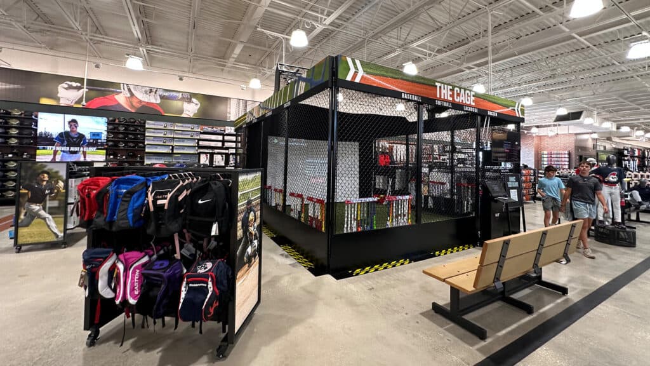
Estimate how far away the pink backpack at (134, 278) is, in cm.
191.2
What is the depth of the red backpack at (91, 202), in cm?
193.8
